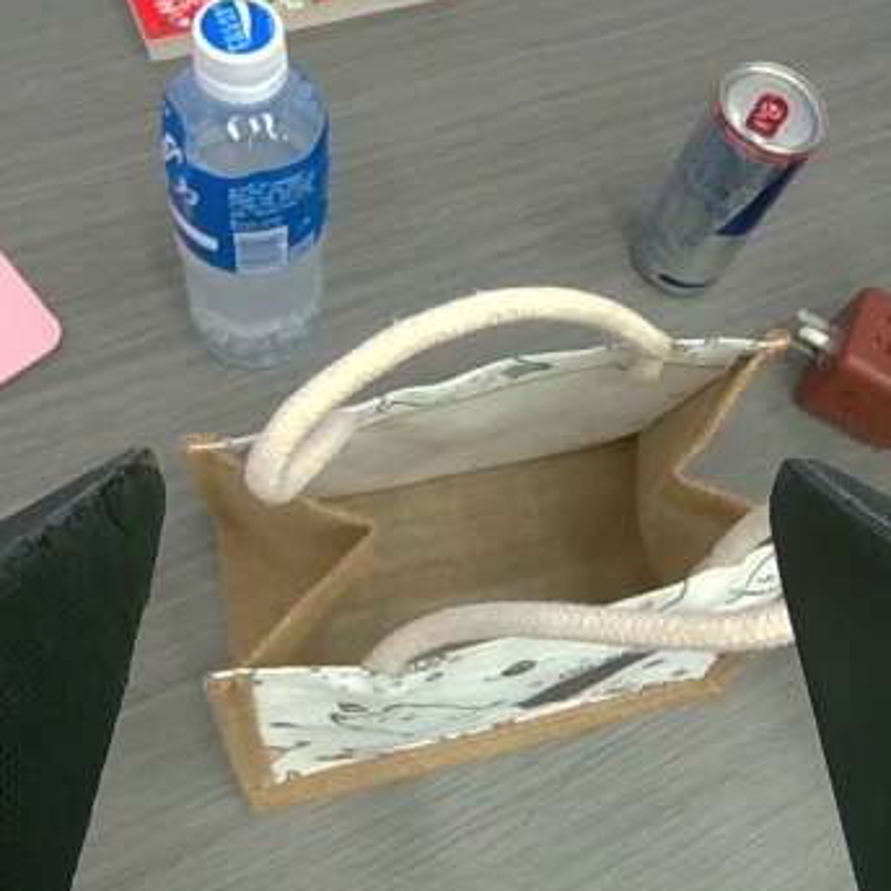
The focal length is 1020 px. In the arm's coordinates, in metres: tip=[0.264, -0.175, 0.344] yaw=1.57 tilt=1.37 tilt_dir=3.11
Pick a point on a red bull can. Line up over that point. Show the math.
Red bull can: at (726, 182)
Going straight down, the gripper lands at: (385, 703)
Error right in the picture: about 0.148 m
Error up in the picture: about 0.238 m
Picture right, in the arm's axes = (cos(yaw), sin(yaw)) = (cos(1.57), sin(1.57)) = (0.001, 1.000)
Picture up, in the arm's axes = (-sin(yaw), cos(yaw)) = (-1.000, 0.001)
Move = error right * picture right + error up * picture up = 0.148 * (0.001, 1.000) + 0.238 * (-1.000, 0.001) = (-0.238, 0.148) m
New position = tip + move = (0.264, -0.175) + (-0.238, 0.148) = (0.026, -0.027) m
Length of the move = sqrt((-0.238)^2 + 0.148^2) = 0.280 m
Lined up already (within 0.02 m)? 0.280 >= 0.02, so no
